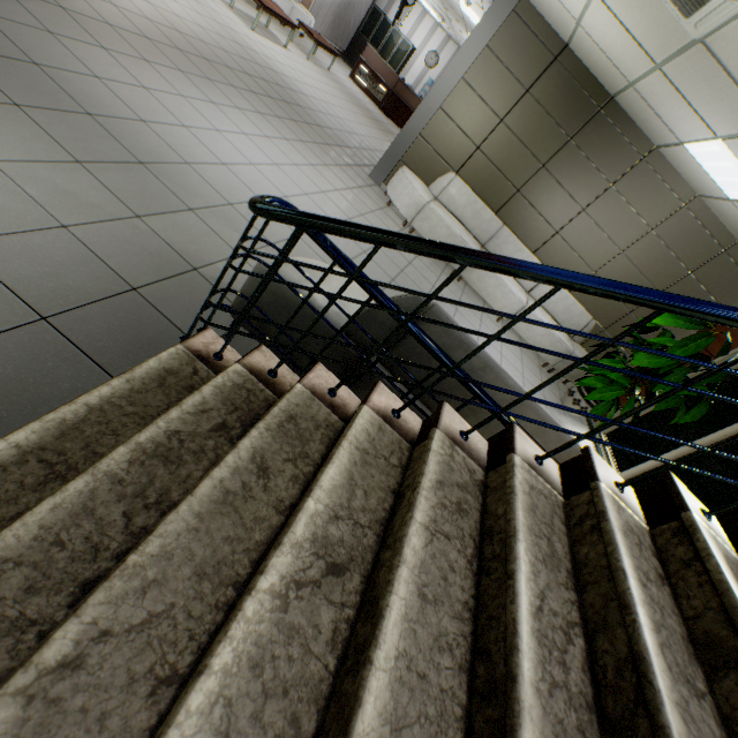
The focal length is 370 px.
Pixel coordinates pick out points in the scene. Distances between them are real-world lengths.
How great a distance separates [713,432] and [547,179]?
4.59m

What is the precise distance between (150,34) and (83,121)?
287cm

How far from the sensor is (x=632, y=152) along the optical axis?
572cm

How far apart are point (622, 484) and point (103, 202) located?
3.31 m

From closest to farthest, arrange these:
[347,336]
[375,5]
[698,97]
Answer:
[347,336] → [698,97] → [375,5]

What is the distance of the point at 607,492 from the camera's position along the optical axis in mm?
1480

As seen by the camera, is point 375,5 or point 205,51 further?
point 375,5

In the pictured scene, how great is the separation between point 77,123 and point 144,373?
91.0 inches

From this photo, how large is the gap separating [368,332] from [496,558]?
4.07 feet

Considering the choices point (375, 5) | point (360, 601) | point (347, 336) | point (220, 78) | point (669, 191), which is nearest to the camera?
point (360, 601)

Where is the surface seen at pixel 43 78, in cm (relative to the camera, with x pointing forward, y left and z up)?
(272, 240, 214)

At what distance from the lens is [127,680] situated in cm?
84

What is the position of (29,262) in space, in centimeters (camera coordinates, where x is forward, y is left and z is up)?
(183, 169, 53)

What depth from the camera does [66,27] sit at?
334cm

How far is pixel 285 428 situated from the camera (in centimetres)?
155

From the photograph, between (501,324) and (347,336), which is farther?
(501,324)

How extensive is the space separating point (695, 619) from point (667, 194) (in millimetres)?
6872

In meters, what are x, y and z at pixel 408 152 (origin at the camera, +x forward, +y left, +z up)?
(6.67, -0.72, 3.91)

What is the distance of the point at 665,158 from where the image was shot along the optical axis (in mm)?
5605

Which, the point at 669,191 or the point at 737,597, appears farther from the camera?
the point at 669,191

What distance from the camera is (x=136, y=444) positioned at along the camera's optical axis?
1313 millimetres

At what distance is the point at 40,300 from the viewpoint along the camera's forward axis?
1757mm

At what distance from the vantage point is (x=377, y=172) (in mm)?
6957
